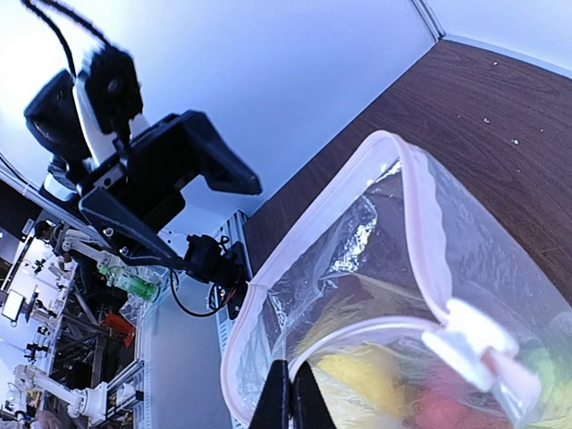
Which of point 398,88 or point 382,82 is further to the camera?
point 382,82

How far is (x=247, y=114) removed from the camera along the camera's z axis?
2.155ft

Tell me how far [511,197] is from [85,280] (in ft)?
13.392

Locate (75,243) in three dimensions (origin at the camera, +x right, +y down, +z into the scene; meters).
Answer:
(-1.024, 0.147, 1.190)

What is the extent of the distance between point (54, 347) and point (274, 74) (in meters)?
3.516

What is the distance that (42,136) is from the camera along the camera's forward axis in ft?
0.624

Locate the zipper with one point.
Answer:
(420,206)

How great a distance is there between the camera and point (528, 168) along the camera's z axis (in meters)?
0.329

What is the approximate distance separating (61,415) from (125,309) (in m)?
1.612

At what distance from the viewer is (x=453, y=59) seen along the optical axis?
0.536 metres

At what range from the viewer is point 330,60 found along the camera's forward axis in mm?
629

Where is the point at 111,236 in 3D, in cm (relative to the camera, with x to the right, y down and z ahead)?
(-12.2, 1.6, 18.1)

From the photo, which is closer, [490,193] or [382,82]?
[490,193]

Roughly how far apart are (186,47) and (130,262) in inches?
20.50

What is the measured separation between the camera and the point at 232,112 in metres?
0.645

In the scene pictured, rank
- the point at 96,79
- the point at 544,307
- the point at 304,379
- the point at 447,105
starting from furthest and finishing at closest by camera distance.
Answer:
the point at 447,105 → the point at 544,307 → the point at 96,79 → the point at 304,379

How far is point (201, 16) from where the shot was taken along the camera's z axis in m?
0.510

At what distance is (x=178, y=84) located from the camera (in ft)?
1.894
